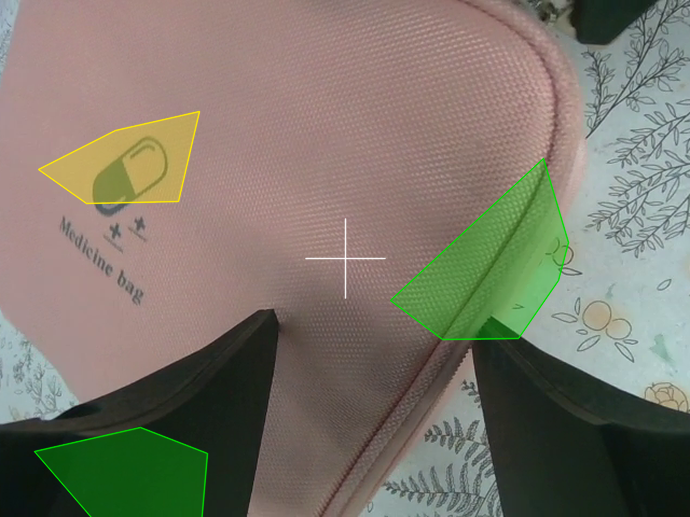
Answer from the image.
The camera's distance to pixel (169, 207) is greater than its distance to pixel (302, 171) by 3 cm.
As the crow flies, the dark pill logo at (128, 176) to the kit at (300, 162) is 8 cm.
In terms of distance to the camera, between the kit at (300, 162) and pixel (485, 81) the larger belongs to the kit at (300, 162).
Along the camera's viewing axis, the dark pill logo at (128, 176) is 19 cm out.
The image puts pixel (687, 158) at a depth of 17 cm.
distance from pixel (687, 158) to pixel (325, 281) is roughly 15 cm
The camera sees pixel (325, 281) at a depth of 14 cm.
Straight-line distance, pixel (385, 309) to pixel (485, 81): 7 cm.
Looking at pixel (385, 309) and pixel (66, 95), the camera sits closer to pixel (385, 309).
